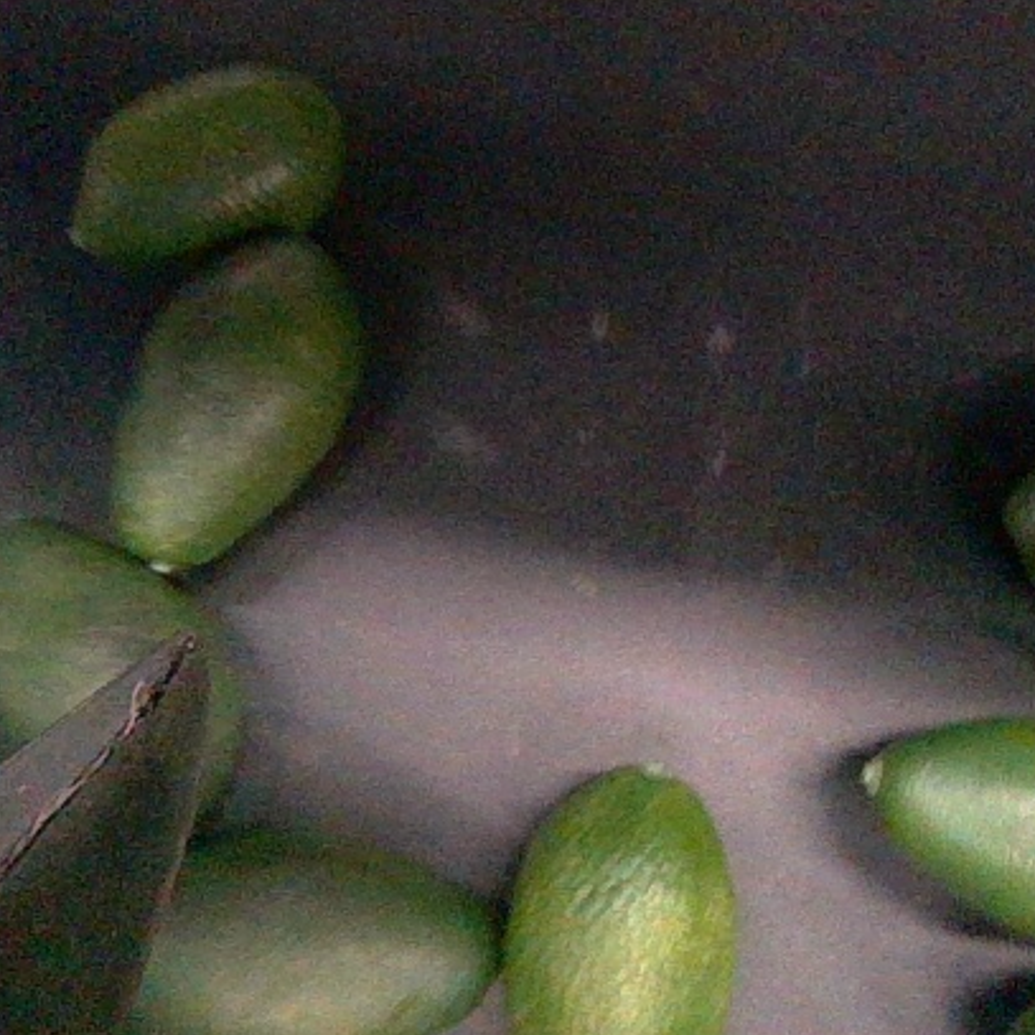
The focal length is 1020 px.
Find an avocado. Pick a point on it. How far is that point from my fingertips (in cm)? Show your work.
Where the fingertips would meet: pixel (618, 674), depth ≈ 10.0 cm
Avocado: pixel (624, 911), depth ≈ 23.1 cm
Ahead = object depth - fingertip depth = 23.1 - 10.0 = 13.1 cm
Right of the fingertips ≈ 1.2 cm
Down from the fingertips ≈ 8.4 cm
Total distance = √(ahead² + right² + down²) = √(13.1² + 1.2² + 8.4²) = 15.6 cm
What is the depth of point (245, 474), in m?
0.268
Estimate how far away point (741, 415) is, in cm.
32.2
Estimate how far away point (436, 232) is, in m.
0.334
